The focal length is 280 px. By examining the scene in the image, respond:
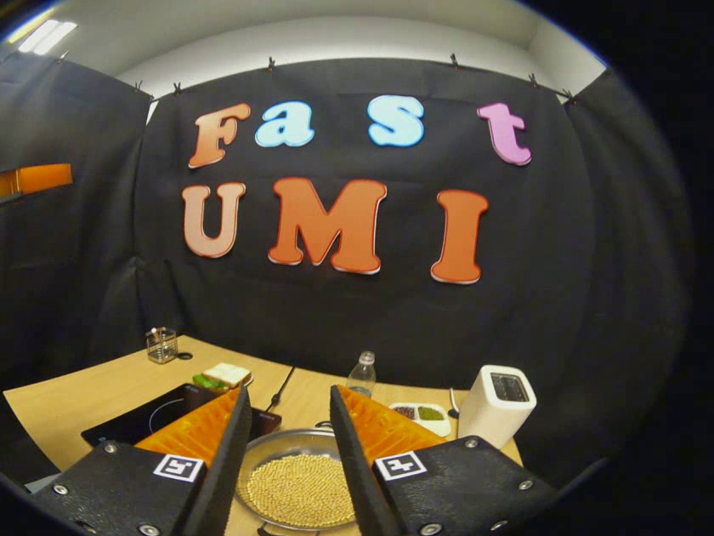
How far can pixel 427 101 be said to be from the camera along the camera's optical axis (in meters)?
0.595

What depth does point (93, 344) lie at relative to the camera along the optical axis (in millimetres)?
670

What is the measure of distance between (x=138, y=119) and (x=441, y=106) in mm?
948

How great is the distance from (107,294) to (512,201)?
1.305m

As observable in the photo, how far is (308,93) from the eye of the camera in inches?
24.13

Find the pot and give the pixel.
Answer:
(297, 487)

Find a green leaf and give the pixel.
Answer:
(202, 381)

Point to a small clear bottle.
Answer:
[361, 374]

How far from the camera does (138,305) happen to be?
2.552ft

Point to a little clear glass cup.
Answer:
[161,344]

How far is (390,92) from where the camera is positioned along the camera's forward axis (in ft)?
1.941

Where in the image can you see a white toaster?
(496,404)

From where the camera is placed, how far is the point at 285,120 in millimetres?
631

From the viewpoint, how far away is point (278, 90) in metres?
0.616

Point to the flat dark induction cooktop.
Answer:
(141, 417)

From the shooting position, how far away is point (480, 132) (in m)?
0.593

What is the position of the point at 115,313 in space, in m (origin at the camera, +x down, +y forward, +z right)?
(0.175, 0.721, -0.858)

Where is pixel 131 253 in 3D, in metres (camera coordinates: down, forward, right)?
(-0.080, 0.745, -0.771)
